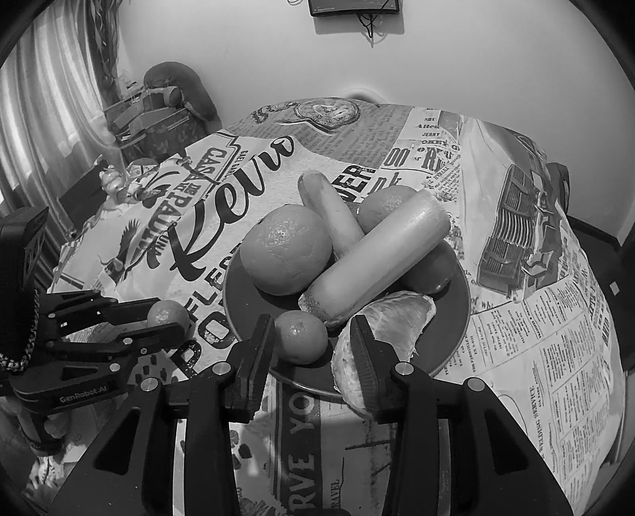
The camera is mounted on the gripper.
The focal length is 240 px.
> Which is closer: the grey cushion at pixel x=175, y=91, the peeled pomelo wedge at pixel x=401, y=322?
peeled pomelo wedge
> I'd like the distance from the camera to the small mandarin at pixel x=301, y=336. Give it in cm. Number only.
12.8
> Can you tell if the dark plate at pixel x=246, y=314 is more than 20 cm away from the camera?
Nope.
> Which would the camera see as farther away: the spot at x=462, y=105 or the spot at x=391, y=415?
spot at x=462, y=105
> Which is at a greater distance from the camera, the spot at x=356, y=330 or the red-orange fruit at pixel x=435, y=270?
red-orange fruit at pixel x=435, y=270
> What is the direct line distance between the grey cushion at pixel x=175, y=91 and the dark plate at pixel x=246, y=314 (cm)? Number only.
154.5
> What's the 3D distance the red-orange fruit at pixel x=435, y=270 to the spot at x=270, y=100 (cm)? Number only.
136.6
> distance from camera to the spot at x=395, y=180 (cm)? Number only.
29.2
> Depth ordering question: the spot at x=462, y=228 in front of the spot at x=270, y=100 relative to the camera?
Yep.
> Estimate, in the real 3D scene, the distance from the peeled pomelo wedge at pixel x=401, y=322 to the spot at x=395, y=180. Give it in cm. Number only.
21.5
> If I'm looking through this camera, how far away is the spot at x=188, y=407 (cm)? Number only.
6.1
